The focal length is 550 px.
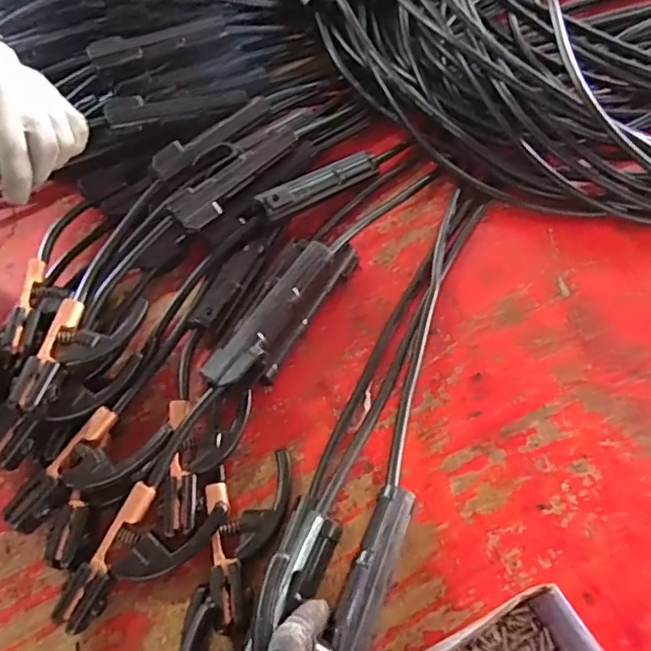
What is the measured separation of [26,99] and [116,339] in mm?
221

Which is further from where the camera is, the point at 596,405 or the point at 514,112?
the point at 514,112

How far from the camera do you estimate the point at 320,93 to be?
0.623m

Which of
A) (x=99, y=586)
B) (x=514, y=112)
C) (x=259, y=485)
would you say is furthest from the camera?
(x=514, y=112)

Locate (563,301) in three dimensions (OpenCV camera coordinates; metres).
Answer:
(0.223, -0.023, 0.519)

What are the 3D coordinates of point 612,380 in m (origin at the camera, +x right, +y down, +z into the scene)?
(0.247, 0.047, 0.477)

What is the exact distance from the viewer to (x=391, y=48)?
0.659 meters

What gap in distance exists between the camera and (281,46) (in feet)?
2.161

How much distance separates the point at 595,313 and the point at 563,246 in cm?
7.9

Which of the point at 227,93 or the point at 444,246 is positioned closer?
the point at 444,246

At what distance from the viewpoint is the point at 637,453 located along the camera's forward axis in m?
0.445

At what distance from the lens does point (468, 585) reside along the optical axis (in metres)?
0.399

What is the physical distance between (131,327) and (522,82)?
0.460 m

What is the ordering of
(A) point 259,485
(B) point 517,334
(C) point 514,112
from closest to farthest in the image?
(A) point 259,485 → (B) point 517,334 → (C) point 514,112

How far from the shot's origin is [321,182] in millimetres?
545

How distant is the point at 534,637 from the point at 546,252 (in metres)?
0.342

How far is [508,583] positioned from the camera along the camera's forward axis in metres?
0.398

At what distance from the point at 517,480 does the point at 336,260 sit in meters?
0.237

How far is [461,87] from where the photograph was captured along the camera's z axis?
0.604 metres

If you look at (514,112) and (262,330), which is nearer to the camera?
(262,330)

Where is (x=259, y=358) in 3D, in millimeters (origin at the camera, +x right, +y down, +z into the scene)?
(-52, 26, 441)

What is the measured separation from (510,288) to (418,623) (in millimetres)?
301

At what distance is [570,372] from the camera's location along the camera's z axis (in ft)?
1.584
